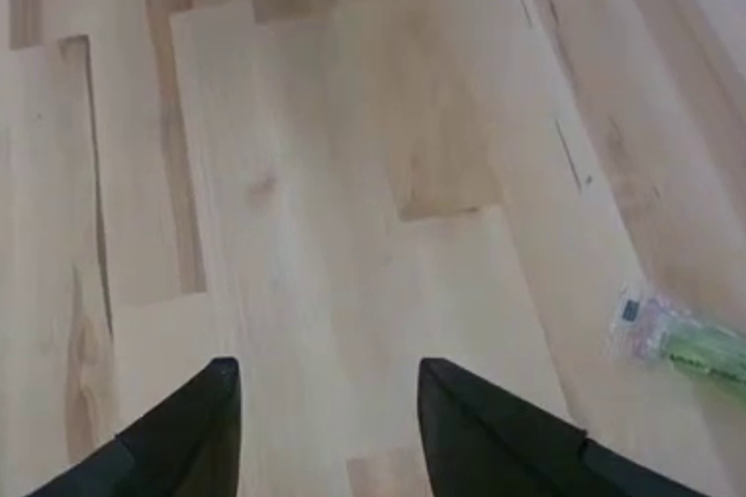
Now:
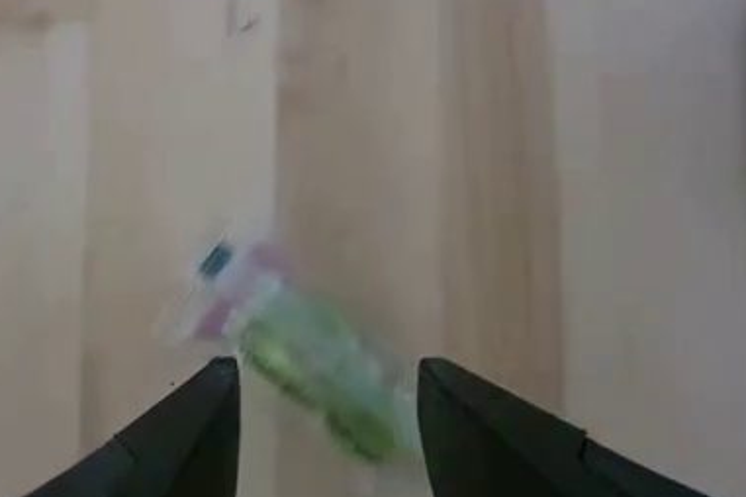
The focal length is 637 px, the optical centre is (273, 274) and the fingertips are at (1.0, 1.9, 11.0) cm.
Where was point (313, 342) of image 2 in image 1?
[714, 342]
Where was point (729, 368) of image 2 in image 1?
out of view
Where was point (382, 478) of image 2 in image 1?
out of view
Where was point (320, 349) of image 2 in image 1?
[720, 346]
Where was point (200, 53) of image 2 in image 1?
[566, 203]
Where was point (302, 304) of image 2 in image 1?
[694, 323]
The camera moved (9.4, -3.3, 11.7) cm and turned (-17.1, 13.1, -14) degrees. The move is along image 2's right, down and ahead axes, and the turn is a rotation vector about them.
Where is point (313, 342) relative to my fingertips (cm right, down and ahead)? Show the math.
Same point in image 1: (714, 342)
Lens distortion: small
With the camera's turn undone = (714, 342) rotated by (17.1, -13.1, 14) degrees = (520, 231)
Parallax in x = 520 - 313 = 207 px
Pixels from centre = 520 - 273 = 247 px
Depth = (focal length * move right - pixels from centre * move ahead) / parallax = (637 * 9.4 - 247 * 11.7) / 207 = (5987.8 - 2889.9) / 207 = 3097.9 / 207 = 15.0 cm
Right of the camera = (x - centre x) * depth / focal length = (313 - 273) * 15.0 / 637 = 0.9 cm
Down from the camera = (y - centre y) * depth / focal length = (342 - 274) * 15.0 / 637 = 1.6 cm
From the fingertips = (right, down, depth) - fingertips = (0.9, 1.6, 15.0) - (1.0, 1.9, 11.0) = (-0.1, -0.3, 4.0) cm
Between the fingers? no
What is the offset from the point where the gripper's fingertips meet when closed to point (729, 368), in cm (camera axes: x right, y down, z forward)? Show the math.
Same point in image 1: out of view, so can't triangulate
Estimated depth ≈ 17.2 cm
Right of the camera ≈ 12.5 cm
Down from the camera ≈ 2.6 cm
From the fingertips = (right, down, depth) - fingertips = (12.5, 2.6, 17.2) - (1.0, 1.9, 11.0) = (11.5, 0.7, 6.2) cm
Between the fingers? no
